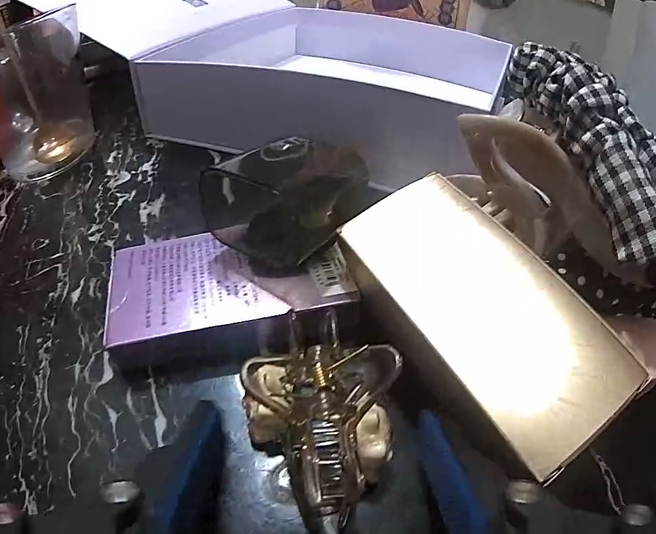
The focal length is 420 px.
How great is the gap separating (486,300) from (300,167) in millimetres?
70

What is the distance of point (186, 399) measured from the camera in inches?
5.00

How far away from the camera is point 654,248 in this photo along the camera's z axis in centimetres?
9.0

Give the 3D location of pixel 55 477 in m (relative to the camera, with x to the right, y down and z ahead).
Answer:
(-0.089, 0.066, 0.101)

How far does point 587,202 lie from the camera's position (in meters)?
0.114

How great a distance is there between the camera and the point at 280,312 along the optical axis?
0.441ft

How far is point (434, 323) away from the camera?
10.7 cm

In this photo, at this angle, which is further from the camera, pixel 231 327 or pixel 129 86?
pixel 129 86

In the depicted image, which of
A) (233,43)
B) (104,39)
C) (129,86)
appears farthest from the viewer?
(129,86)

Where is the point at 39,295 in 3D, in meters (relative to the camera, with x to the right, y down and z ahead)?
(-0.132, 0.010, 0.157)

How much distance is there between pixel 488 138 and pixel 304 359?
97mm

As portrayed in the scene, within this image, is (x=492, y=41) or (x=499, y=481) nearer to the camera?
(x=499, y=481)

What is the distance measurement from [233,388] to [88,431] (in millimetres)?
53

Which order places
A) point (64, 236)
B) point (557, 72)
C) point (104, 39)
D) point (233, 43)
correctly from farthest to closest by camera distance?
point (233, 43) > point (104, 39) > point (64, 236) > point (557, 72)

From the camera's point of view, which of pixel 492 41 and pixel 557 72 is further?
pixel 492 41

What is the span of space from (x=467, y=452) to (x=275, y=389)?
2.11 inches

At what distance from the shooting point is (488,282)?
0.368ft

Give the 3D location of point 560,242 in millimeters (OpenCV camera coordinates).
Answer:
(84, -10, 134)

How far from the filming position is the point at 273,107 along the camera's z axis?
21.3 cm

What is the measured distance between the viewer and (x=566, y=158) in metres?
0.117

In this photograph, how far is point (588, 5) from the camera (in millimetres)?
1553

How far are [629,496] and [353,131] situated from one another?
0.200 meters

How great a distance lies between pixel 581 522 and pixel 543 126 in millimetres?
122
